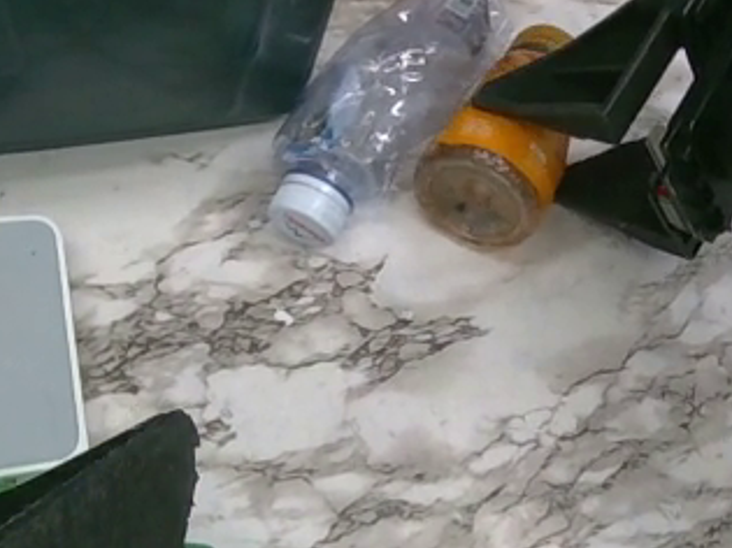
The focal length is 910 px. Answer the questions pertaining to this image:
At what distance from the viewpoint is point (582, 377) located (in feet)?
1.368

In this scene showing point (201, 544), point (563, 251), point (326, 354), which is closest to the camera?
point (201, 544)

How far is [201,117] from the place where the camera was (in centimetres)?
42.0

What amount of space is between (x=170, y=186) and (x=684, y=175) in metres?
0.223

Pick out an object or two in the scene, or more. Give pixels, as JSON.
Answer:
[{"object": "crushed clear bottle", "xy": [372, 103]}]

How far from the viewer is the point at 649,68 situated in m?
0.351

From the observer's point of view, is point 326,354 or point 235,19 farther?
point 326,354

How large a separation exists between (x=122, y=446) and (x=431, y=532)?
25.9 centimetres

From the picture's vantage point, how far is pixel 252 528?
1.173ft

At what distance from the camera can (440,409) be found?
15.59 inches

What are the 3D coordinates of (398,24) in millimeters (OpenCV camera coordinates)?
(17, -120, 448)

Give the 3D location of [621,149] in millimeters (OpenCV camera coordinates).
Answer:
(124, -60, 432)

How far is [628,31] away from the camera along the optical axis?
0.365 meters

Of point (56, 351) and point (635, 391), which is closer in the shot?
point (56, 351)

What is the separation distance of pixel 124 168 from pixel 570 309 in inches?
8.40

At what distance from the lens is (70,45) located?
35.2 centimetres

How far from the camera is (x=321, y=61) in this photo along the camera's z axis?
0.474m

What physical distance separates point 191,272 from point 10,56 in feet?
0.352
